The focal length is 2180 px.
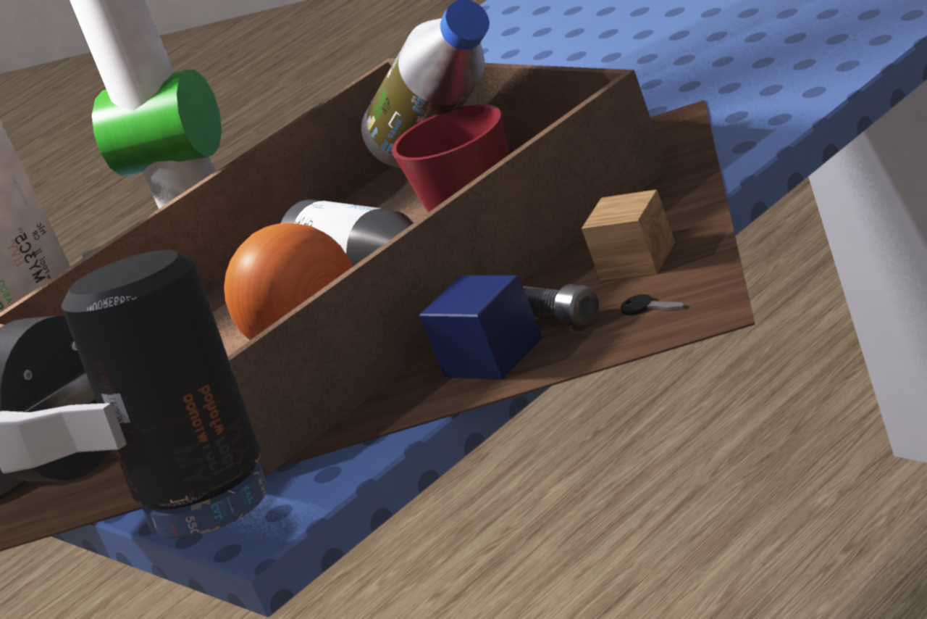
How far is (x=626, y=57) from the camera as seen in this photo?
5.496 feet

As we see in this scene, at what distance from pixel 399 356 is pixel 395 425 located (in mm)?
67

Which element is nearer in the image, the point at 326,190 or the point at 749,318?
the point at 749,318

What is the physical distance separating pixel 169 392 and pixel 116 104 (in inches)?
22.97

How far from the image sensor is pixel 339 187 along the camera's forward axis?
1.601 metres

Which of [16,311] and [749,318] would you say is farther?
[16,311]

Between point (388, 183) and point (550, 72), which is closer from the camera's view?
point (550, 72)

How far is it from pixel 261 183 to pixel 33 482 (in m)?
0.298

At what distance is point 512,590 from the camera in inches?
95.33

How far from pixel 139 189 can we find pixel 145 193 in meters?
0.035

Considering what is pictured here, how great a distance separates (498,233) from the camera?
136.7cm

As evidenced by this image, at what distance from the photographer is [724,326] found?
1.239 meters

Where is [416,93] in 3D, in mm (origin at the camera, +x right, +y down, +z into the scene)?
(-32, -145, 1457)

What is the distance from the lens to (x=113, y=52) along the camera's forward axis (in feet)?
4.959

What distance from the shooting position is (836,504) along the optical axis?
92.53 inches

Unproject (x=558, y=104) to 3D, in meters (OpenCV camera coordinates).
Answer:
(0.065, -0.141, 1.496)

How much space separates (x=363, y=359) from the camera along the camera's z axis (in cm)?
130.9
